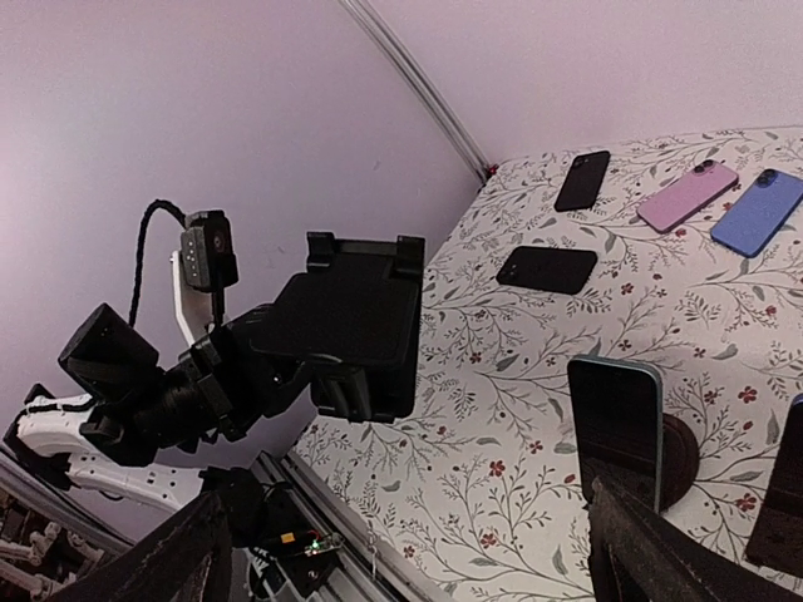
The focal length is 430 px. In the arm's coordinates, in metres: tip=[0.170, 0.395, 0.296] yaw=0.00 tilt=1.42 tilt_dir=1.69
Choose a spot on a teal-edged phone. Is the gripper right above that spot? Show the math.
Teal-edged phone: pixel (615, 428)
Spot straight below the gripper: below the picture
Gap right in the picture: about 0.037 m
Gap up in the picture: about 0.113 m
Picture right, in the arm's axes = (cos(yaw), sin(yaw)) = (cos(0.00), sin(0.00)) = (1.000, 0.000)
Picture up, in the arm's axes = (-sin(yaw), cos(yaw)) = (0.000, 1.000)
Move = gap right * picture right + gap up * picture up = 0.037 * (1.000, 0.000) + 0.113 * (0.000, 1.000) = (0.037, 0.113) m
Goal = tip + move = (0.170, 0.395) + (0.037, 0.113) = (0.207, 0.508) m
Length of the move = sqrt(0.037^2 + 0.113^2) = 0.119 m
Lined up (within 0.02 m)? 0.119 >= 0.02, so no
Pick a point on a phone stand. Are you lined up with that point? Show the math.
Phone stand: pixel (680, 460)
Spot straight below the gripper: below the picture
Gap right in the picture: about 0.072 m
Gap up in the picture: about 0.103 m
Picture right, in the arm's axes = (cos(yaw), sin(yaw)) = (cos(0.00), sin(0.00)) = (1.000, 0.000)
Picture up, in the arm's axes = (-sin(yaw), cos(yaw)) = (0.000, 1.000)
Move = gap right * picture right + gap up * picture up = 0.072 * (1.000, 0.000) + 0.103 * (0.000, 1.000) = (0.072, 0.103) m
Goal = tip + move = (0.170, 0.395) + (0.072, 0.103) = (0.242, 0.498) m
Length of the move = sqrt(0.072^2 + 0.103^2) = 0.126 m
Lined up (within 0.02 m)? 0.126 >= 0.02, so no
